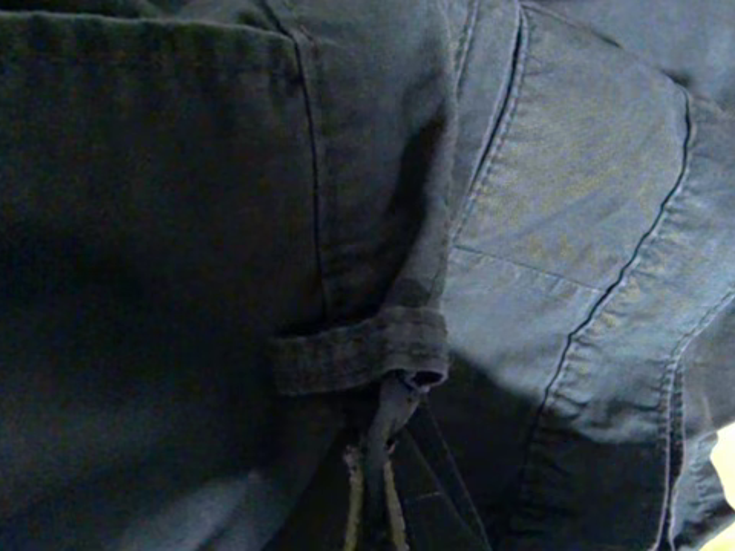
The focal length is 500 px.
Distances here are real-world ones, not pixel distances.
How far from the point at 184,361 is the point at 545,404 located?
137 mm

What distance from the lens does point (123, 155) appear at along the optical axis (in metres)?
0.122

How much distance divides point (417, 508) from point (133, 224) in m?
0.097

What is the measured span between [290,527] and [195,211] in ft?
0.292

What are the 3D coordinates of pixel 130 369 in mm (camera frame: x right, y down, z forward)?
(-59, 24, 125)

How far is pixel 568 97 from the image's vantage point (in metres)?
0.171

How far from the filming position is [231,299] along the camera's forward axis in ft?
0.431

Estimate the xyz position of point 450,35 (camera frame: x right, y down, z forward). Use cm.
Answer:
(2.4, -7.0, 14.5)

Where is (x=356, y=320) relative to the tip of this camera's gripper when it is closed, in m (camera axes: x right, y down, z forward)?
(-0.004, -0.022, 0.041)

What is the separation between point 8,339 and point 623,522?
0.704 ft

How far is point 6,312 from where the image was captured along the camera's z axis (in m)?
0.117

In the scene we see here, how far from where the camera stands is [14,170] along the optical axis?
11.4cm

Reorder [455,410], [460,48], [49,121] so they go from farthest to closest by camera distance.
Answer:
[455,410] > [460,48] > [49,121]

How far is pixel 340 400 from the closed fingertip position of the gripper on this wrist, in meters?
0.036

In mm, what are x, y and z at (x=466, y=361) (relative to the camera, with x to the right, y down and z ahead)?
(36, 32, 181)

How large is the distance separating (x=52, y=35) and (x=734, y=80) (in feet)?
0.852

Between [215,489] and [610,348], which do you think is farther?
[610,348]

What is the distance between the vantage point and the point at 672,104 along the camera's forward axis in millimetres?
195

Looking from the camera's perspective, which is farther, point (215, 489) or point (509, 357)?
point (509, 357)

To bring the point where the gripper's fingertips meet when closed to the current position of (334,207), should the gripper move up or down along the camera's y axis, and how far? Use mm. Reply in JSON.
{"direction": "up", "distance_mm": 52}

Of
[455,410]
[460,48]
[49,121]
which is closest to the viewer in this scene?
[49,121]

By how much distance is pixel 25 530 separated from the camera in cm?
11.8

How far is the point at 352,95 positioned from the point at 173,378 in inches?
3.45

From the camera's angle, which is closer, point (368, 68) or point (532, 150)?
point (368, 68)

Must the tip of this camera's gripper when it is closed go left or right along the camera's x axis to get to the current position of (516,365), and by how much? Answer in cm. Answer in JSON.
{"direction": "right", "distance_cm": 5.6}

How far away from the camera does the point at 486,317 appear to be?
0.179 m

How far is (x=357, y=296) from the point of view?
138 millimetres
